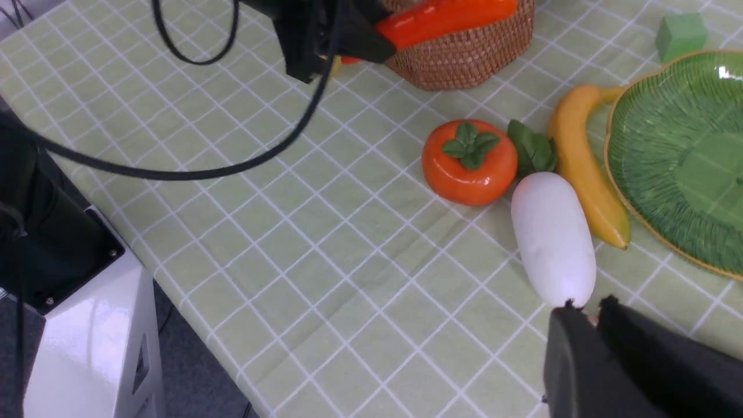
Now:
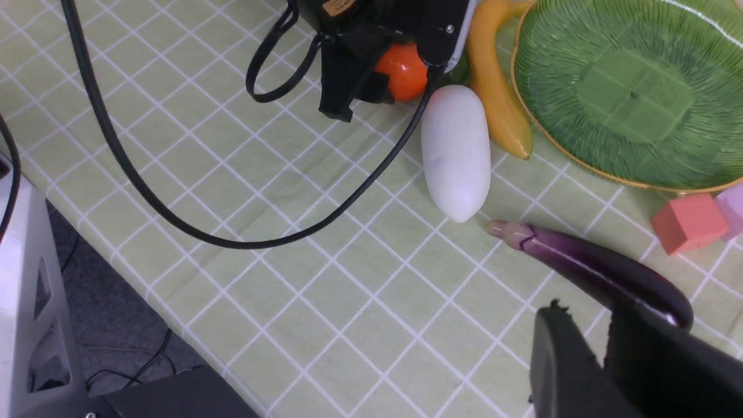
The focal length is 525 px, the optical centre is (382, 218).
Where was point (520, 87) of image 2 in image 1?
[614, 174]
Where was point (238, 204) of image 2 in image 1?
[327, 288]
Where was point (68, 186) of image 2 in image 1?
[174, 267]
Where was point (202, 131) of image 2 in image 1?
[297, 217]
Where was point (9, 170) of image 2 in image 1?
[125, 251]
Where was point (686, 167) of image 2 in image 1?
out of view
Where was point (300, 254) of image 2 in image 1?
[386, 342]
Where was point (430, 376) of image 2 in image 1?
out of view
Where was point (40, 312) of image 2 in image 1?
[138, 386]
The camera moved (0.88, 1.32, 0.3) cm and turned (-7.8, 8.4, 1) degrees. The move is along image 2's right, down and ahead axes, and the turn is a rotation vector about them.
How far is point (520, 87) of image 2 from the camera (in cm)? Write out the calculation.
Same point in image 1: (614, 174)
Lens distortion: small
With the camera's turn undone = (614, 174) rotated by (7.8, -8.4, -1) degrees = (529, 102)
Shift in y = 102 - 87 = 15 px
Pixels from centre = 102 - 218 = -116 px
Depth = (focal length × move down - pixels from centre × move ahead) / shift = (525 × 1.32 - (-116) × 0.3) / 15 = (693 - (-34.8)) / 15 = 727.8 / 15 = 48.5 cm
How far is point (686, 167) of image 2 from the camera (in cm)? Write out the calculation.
Same point in image 1: out of view, so can't triangulate
Depth by eye ≈ 47.1 cm
